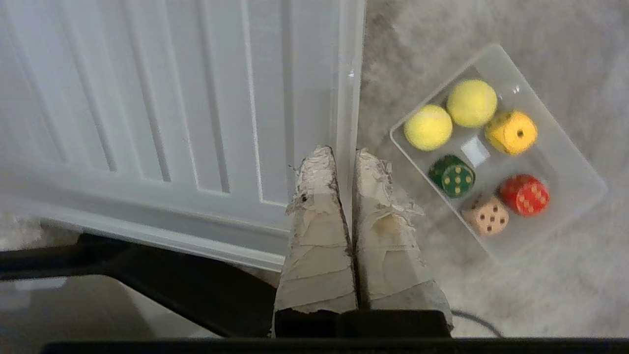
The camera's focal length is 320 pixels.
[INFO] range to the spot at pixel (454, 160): 46.3 cm
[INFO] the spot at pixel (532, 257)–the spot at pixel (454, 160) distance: 21.2 cm
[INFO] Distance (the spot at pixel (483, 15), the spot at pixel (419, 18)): 8.9 cm
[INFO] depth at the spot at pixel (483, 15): 44.7 cm
